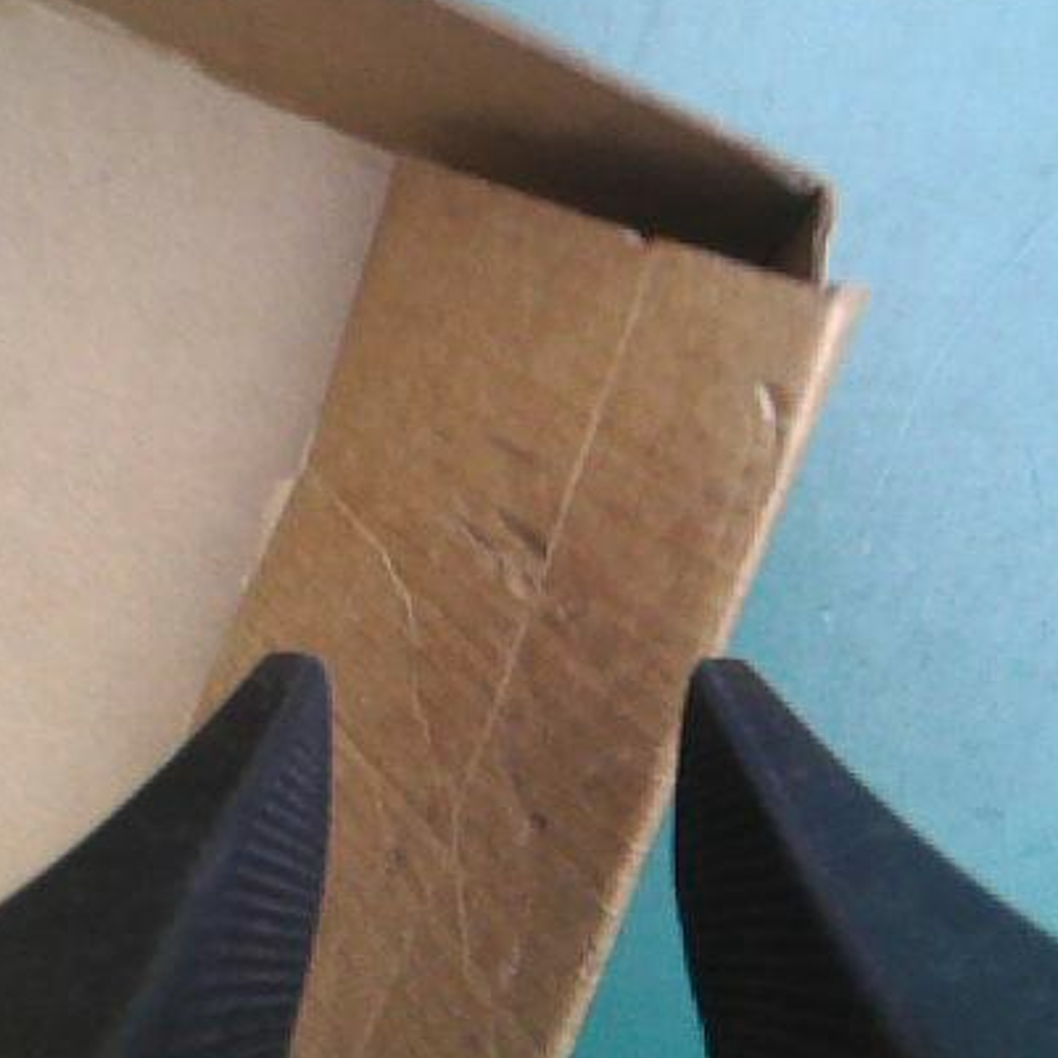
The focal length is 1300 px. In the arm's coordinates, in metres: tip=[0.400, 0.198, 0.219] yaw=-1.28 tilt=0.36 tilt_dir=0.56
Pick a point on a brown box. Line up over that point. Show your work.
Brown box: pixel (48, 151)
Going straight down, the gripper lands at: (561, 560)
Gap right in the picture ≈ -0.103 m
Gap up in the picture ≈ 0.079 m
Picture right, in the arm's axes = (cos(yaw), sin(yaw)) = (cos(-1.28), sin(-1.28)) = (0.287, -0.958)
Picture up, in the arm's axes = (-sin(yaw), cos(yaw)) = (0.958, 0.287)
Move = gap right * picture right + gap up * picture up = -0.103 * (0.287, -0.958) + 0.079 * (0.958, 0.287) = (0.046, 0.121) m
New position = tip + move = (0.400, 0.198) + (0.046, 0.121) = (0.446, 0.319) m
Distance to move = sqrt(0.046^2 + 0.121^2) = 0.129 m
Lined up before the move (within 0.02 m)? 0.129 >= 0.02, so no
